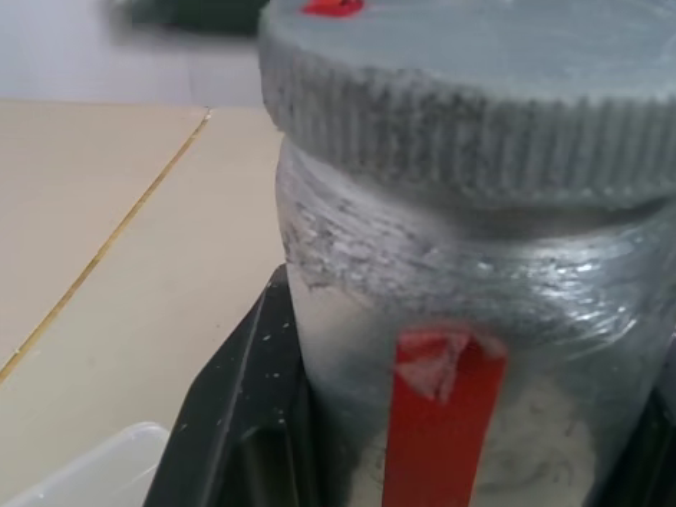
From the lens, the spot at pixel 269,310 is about 75 millimetres away.
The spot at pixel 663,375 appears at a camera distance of 63 millimetres.
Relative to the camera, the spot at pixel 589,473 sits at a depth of 62 millimetres.
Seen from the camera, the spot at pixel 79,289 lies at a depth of 376 millimetres.
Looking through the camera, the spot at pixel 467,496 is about 62 millimetres away.
